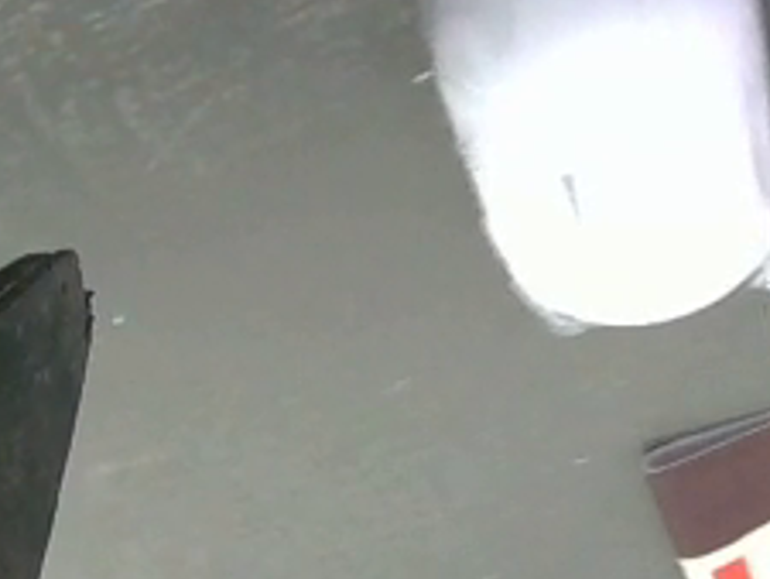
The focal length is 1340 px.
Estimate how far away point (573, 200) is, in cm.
16.7
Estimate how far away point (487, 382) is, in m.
0.23
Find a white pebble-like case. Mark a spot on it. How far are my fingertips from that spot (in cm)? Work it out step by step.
Where the fingertips would meet: at (436, 281), depth: about 14.9 cm
White pebble-like case: at (597, 22), depth: about 15.1 cm
Forward = object depth - fingertip depth = 15.1 - 14.9 = 0.2 cm
Right of the fingertips: about 1.8 cm
Down from the fingertips: about -2.9 cm
Distance = sqrt(forward^2 + right^2 + down^2) = sqrt(0.2^2 + 1.8^2 + (-2.9)^2) = 3.4 cm
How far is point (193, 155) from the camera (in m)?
0.19
